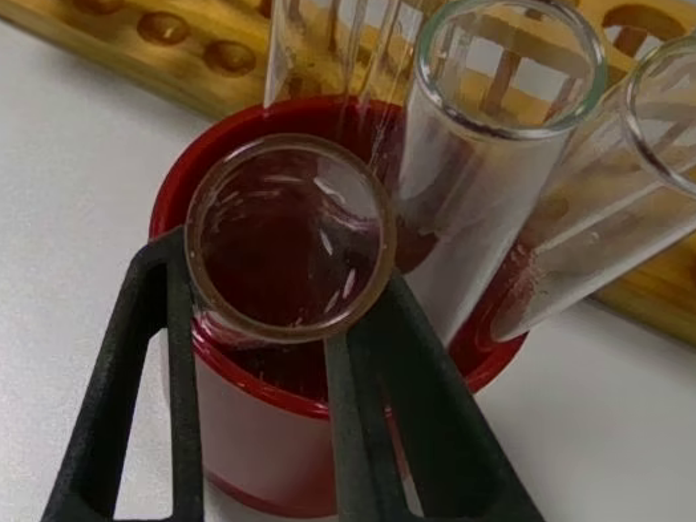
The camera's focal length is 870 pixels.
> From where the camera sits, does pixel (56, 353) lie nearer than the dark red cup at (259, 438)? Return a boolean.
False
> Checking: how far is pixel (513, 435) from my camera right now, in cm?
26.7 cm.
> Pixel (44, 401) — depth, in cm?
24.1 cm.
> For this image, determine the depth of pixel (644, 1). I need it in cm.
24.9 cm.
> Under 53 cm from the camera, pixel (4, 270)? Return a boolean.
True
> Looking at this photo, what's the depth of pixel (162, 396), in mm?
250 mm.
